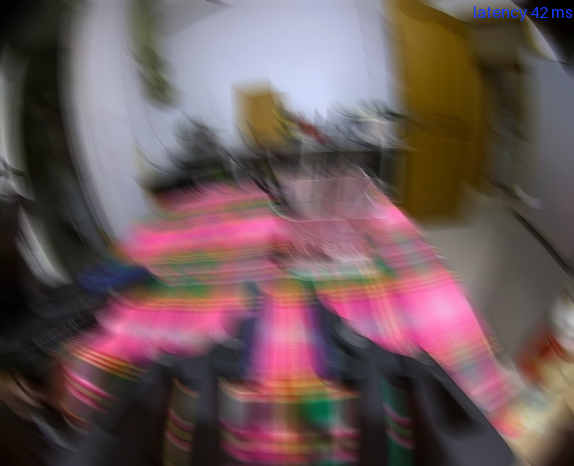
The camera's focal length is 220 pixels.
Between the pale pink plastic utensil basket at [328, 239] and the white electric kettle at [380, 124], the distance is 122.3 cm.
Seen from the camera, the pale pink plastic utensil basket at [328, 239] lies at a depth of 32.6 cm.
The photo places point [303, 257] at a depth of 35.3 cm.
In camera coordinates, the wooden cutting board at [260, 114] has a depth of 150.0 cm.
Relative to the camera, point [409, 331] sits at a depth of 24.4 cm.
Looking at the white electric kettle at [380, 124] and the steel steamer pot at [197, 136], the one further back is the steel steamer pot.
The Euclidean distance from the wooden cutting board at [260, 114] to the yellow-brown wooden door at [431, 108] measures 130.0 cm.
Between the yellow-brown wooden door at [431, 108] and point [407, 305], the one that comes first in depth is point [407, 305].
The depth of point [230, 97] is 145.8 cm.
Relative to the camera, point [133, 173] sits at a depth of 121.0 cm.
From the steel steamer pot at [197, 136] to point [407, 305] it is 155.4 cm.
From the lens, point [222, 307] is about 32.1 cm away.
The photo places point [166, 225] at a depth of 59.1 cm.
